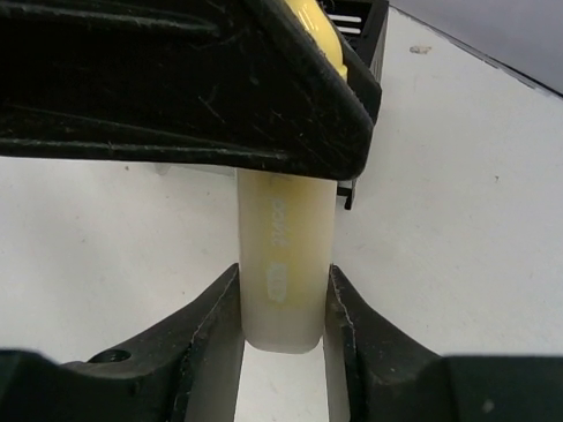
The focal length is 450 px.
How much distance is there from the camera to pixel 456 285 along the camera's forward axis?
1.297 feet

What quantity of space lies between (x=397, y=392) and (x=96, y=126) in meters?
0.072

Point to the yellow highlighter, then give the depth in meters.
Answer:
(282,242), 0.112 meters

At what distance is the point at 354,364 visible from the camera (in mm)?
71

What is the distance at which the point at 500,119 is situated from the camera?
1.783 feet

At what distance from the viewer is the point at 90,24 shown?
7.5 centimetres

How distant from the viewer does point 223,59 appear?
0.080 m

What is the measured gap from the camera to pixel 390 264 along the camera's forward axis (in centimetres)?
41.4

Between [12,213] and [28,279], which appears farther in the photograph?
[12,213]

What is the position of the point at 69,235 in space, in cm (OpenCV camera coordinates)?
(-21.1, 2.5, 46.0)

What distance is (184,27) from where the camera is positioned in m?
0.077

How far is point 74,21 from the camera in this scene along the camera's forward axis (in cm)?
7.5

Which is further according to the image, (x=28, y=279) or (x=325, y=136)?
(x=28, y=279)

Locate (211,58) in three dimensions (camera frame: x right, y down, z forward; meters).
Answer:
(-0.012, -0.027, 0.080)

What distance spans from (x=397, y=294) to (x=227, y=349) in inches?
12.40

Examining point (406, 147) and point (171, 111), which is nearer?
point (171, 111)

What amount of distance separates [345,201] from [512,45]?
38.1 cm

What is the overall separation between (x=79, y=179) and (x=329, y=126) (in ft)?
1.608
